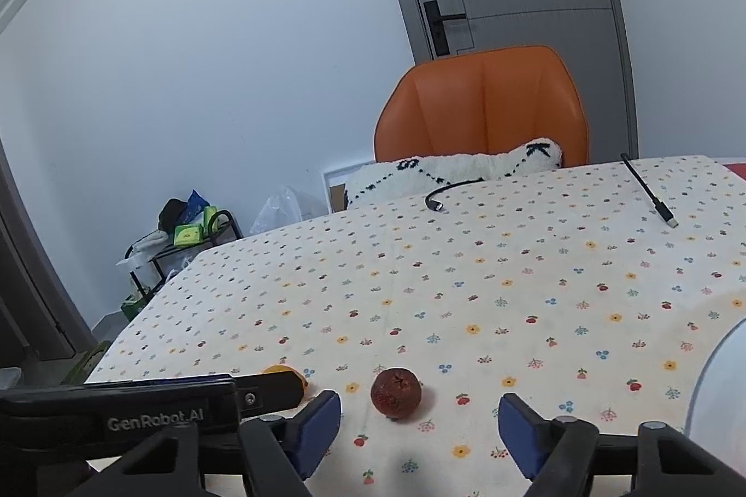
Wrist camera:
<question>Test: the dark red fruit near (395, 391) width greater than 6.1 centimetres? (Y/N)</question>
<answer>N</answer>
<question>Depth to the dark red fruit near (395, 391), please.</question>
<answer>19.7 centimetres</answer>
